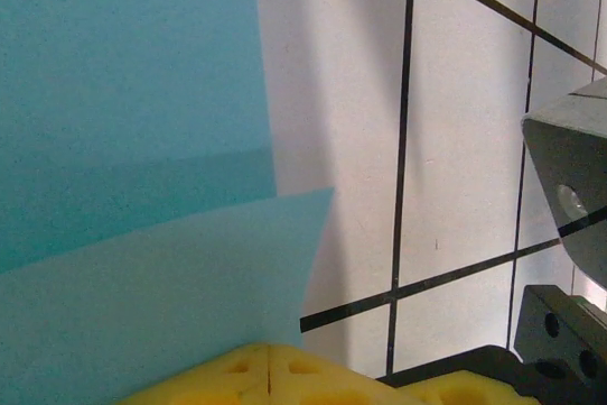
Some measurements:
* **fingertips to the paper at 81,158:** left by 3.0 centimetres; up by 4.7 centimetres; back by 0.1 centimetres
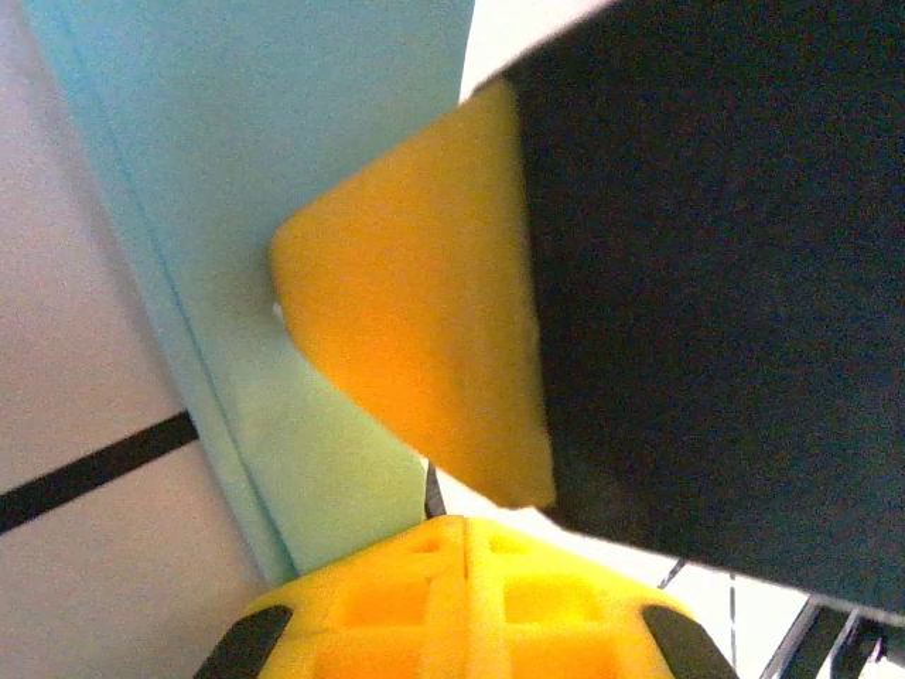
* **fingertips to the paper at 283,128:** left by 2.1 centimetres; up by 6.6 centimetres; forward by 0.1 centimetres
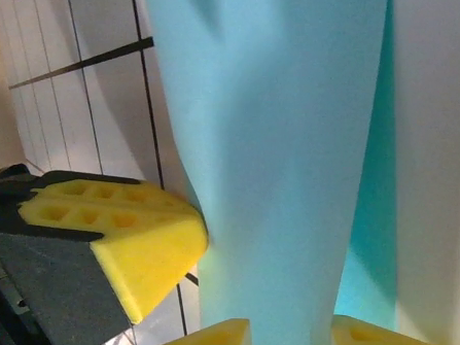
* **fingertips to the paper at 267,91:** left by 0.5 centimetres; up by 4.8 centimetres; forward by 3.7 centimetres
